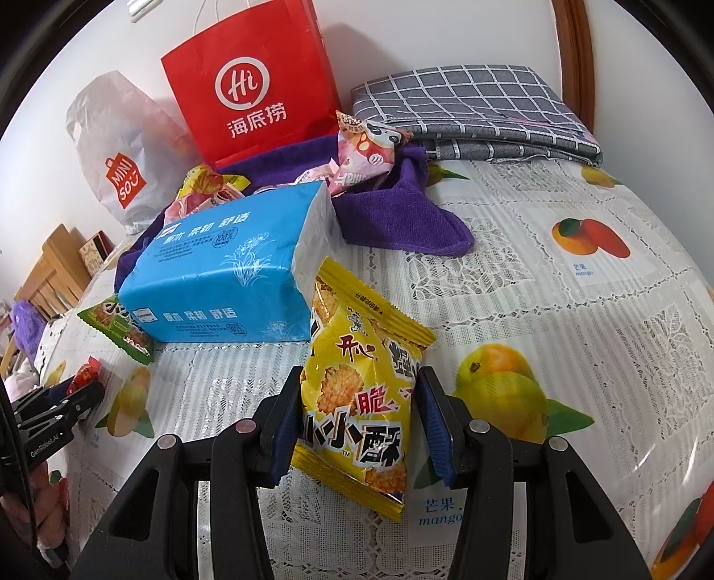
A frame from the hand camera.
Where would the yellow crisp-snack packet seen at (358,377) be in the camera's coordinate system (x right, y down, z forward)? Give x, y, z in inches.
-0.1, 1.0, 3.5

